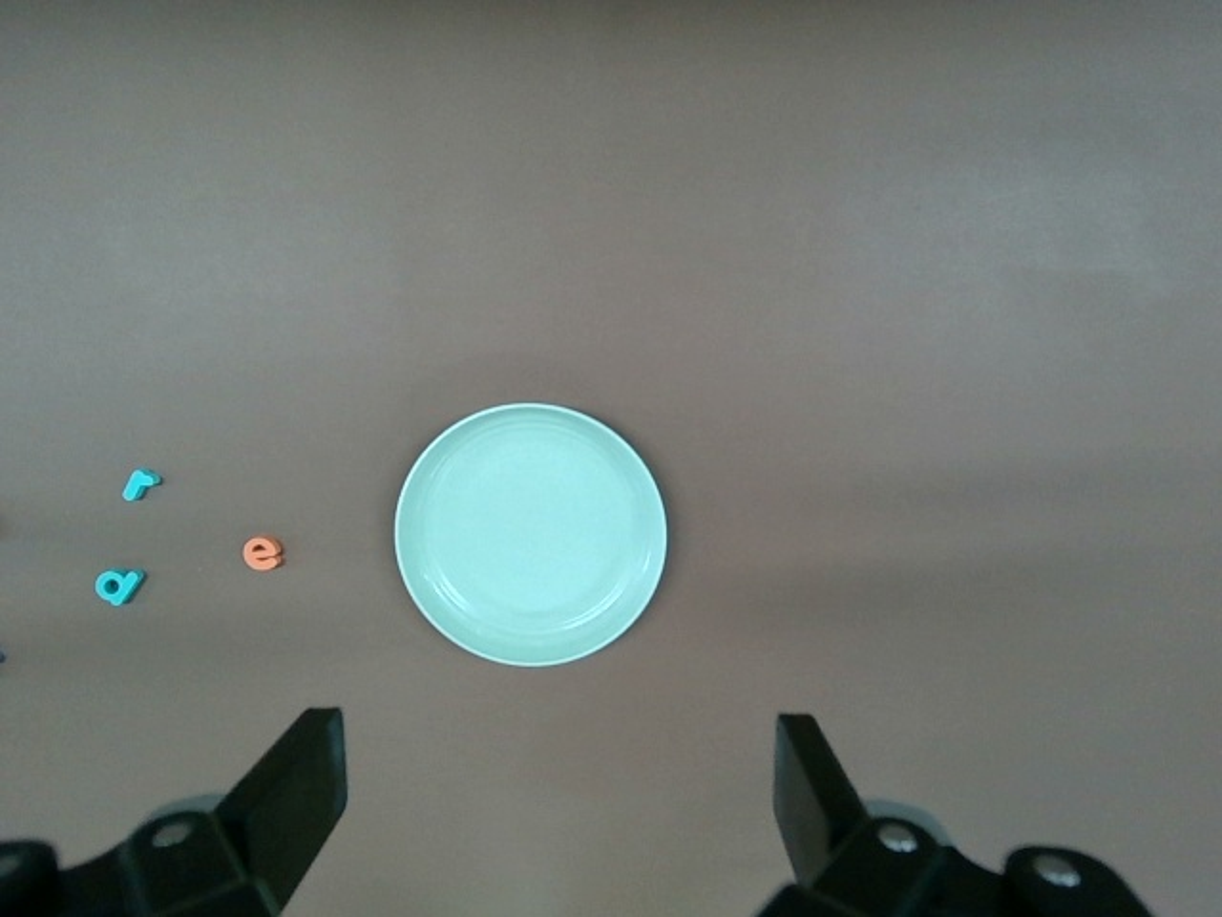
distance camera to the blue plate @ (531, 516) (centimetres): 55.9
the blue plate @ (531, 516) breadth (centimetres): 19.7
